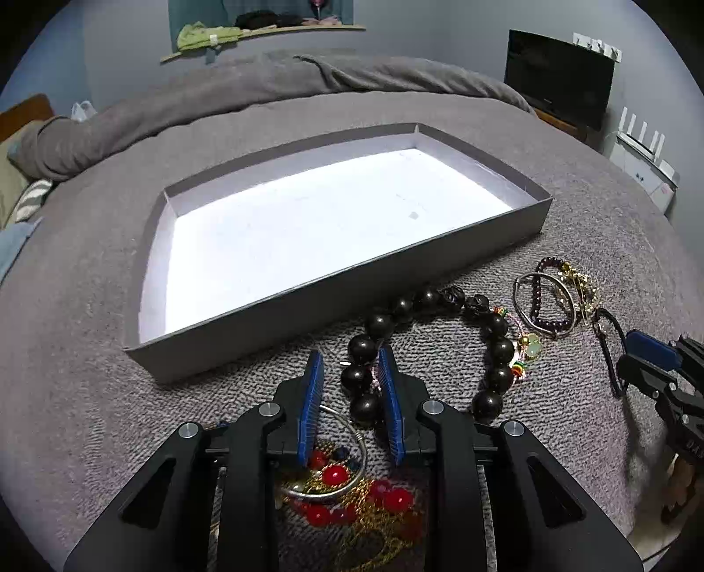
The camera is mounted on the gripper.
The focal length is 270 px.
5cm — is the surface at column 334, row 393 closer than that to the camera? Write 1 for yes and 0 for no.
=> 0
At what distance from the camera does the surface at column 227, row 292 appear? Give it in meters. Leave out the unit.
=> 0.158
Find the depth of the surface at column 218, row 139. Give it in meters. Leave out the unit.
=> 0.370
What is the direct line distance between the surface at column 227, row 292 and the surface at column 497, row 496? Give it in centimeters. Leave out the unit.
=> 16.9
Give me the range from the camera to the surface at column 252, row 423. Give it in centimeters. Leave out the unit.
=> 6.8
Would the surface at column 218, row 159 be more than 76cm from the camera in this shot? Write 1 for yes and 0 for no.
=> 0
